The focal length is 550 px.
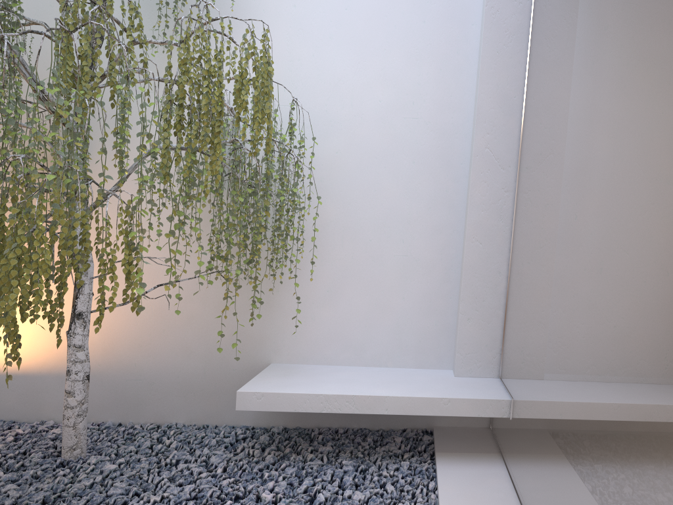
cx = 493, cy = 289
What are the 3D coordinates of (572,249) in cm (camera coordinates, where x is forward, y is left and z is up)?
(208, -30, 15)

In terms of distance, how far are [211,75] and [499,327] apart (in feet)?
6.82

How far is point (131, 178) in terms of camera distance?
3.35 m

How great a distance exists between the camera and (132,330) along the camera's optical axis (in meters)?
3.41

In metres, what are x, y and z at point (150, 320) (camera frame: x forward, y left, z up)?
(3.42, 2.11, -0.19)

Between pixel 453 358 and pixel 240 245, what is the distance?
1.58 meters

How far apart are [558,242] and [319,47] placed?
7.21 feet

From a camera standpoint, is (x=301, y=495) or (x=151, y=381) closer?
(x=301, y=495)

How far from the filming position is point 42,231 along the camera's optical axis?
183 centimetres

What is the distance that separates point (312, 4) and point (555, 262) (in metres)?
2.41

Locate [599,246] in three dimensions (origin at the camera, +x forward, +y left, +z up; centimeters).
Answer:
(178, -34, 14)

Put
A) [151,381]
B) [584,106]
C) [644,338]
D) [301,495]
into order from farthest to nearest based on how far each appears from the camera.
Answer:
[151,381], [301,495], [584,106], [644,338]

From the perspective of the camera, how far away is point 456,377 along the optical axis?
351 centimetres

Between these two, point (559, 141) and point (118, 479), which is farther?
point (118, 479)

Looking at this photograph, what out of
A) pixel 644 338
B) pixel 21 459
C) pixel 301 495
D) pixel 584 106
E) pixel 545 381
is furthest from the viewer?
pixel 21 459

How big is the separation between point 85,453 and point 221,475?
2.61ft

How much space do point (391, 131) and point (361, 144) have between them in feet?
0.67

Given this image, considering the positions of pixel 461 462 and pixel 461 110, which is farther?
pixel 461 110

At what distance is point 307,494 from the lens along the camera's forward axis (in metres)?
2.67

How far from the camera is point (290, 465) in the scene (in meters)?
2.99

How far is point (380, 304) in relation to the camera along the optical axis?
360cm

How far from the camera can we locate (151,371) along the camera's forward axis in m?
3.45

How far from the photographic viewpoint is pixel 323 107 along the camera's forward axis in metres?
3.45
